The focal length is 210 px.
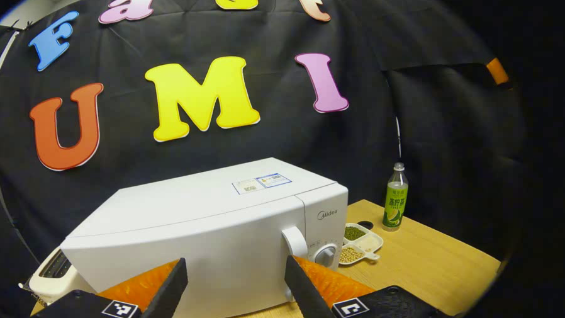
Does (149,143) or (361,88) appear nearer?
(149,143)

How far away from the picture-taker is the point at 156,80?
52.2 centimetres

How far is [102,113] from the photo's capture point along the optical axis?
0.429 meters

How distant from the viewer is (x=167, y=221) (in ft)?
0.687

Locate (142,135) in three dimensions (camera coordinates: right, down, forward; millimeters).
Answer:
(-424, -93, 509)

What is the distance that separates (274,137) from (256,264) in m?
0.538

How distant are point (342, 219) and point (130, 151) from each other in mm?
605

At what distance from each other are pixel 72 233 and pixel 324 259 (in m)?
0.402

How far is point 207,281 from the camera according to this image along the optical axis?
20.8 cm

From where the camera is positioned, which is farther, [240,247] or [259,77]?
[259,77]

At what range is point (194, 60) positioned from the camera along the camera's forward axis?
579 millimetres

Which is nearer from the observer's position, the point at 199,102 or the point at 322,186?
the point at 322,186

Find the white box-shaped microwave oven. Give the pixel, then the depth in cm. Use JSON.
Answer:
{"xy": [209, 229], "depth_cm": 20.1}

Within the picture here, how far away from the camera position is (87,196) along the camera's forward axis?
393mm

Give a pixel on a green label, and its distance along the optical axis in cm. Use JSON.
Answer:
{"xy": [396, 204], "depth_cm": 50.3}

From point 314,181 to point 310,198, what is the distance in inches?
2.45

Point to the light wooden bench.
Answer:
[423,266]

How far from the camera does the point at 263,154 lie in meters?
0.701

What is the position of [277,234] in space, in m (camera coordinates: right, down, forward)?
(-0.003, 0.108, 0.239)

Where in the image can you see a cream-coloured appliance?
(53, 269)

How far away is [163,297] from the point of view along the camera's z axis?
0.229 ft
